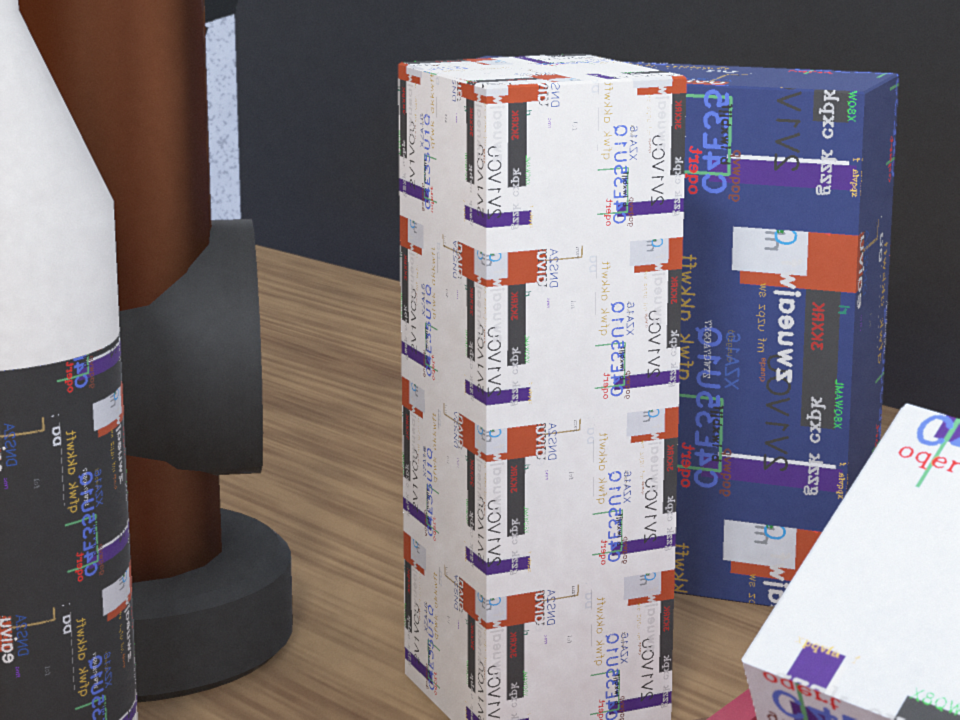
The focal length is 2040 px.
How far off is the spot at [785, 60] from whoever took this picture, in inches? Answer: 46.2in
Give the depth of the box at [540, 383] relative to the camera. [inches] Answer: 24.3in
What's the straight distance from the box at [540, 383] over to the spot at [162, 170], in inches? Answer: 5.6in
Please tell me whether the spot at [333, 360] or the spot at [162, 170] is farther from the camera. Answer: the spot at [333, 360]
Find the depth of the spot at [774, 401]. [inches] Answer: 29.3in
